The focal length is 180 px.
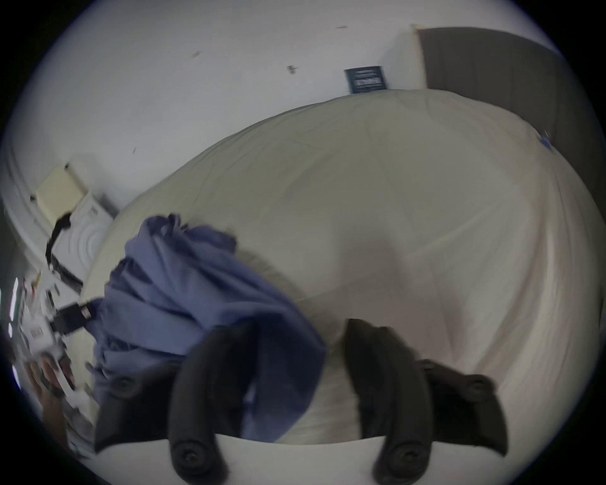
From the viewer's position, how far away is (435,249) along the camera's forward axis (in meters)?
0.118

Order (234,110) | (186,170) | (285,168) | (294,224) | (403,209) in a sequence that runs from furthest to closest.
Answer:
(234,110)
(186,170)
(285,168)
(294,224)
(403,209)

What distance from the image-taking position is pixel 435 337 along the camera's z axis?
3.37 inches

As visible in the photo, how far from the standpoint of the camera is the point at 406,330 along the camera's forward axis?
0.097 m

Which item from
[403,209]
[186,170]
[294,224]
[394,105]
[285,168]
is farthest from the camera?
[186,170]

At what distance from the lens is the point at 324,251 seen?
0.501ft

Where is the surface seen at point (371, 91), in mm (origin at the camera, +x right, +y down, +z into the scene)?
(301, -667, 568)

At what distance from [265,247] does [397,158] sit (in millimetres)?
196

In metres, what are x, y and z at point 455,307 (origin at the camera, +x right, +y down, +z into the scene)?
(0.106, 0.045, 0.090)

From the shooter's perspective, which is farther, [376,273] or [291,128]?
[291,128]

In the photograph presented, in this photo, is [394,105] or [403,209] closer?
[403,209]

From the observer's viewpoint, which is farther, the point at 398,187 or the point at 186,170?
the point at 186,170

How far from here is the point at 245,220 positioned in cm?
21.6

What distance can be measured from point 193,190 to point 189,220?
13.1cm

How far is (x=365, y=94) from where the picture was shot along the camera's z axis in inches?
20.83

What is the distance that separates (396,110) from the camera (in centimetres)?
30.5

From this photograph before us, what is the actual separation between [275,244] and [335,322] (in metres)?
0.094

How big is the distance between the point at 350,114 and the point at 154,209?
61.6cm

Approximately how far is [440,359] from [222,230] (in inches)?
10.14

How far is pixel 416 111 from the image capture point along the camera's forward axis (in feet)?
0.902

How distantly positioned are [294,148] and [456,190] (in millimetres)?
271

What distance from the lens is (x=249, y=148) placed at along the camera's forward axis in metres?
0.405

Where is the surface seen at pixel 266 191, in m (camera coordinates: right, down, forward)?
(-0.050, -0.072, 0.240)
